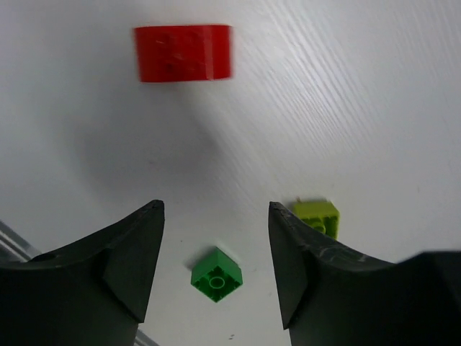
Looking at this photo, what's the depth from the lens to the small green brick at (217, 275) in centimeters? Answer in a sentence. The small green brick at (217, 275) lies at roughly 23 centimetres from the camera.
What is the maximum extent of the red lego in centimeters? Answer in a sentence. The span of the red lego along its longest direction is 6 centimetres.
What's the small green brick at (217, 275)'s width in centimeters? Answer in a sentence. The width of the small green brick at (217, 275) is 4 centimetres.
